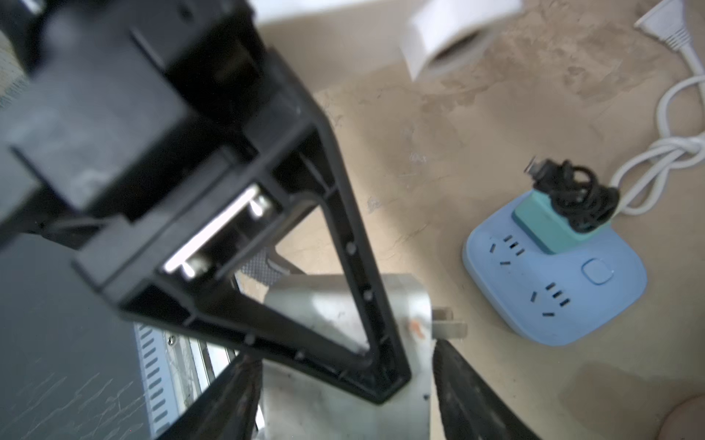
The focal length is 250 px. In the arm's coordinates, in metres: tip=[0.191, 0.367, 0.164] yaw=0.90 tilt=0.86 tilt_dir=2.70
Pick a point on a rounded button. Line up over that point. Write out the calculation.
Rounded button: pixel (598, 272)
Going straight down, the gripper lands at: (350, 359)
Gap right in the image: about 0.154 m
Gap up in the image: about 0.043 m
Image right, in the arm's axes = (cos(yaw), sin(yaw)) = (cos(0.90), sin(0.90)) = (0.622, 0.783)
Image up, in the arm's axes = (-sin(yaw), cos(yaw)) = (-0.783, 0.622)
Move = gap right * image right + gap up * image up = 0.154 * (0.622, 0.783) + 0.043 * (-0.783, 0.622) = (0.062, 0.147) m
New position = tip + move = (0.191, 0.367) + (0.062, 0.147) = (0.253, 0.514) m
Length of the move = sqrt(0.062^2 + 0.147^2) = 0.160 m
Lined up already (within 0.02 m)? 0.160 >= 0.02, so no
